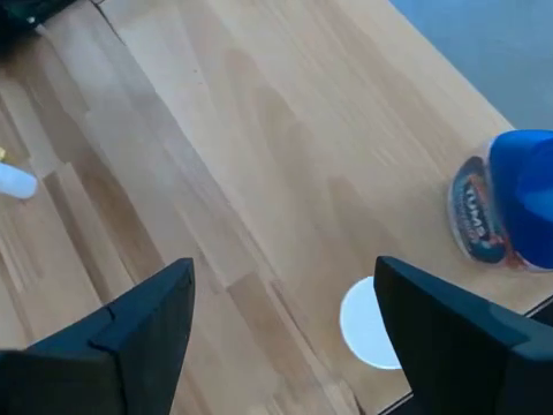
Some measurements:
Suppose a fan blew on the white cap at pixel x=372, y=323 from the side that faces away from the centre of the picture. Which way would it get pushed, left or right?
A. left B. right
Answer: A
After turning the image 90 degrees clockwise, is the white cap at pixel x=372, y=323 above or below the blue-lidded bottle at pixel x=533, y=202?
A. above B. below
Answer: A
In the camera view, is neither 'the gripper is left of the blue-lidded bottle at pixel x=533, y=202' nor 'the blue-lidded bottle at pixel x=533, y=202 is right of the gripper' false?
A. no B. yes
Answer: B
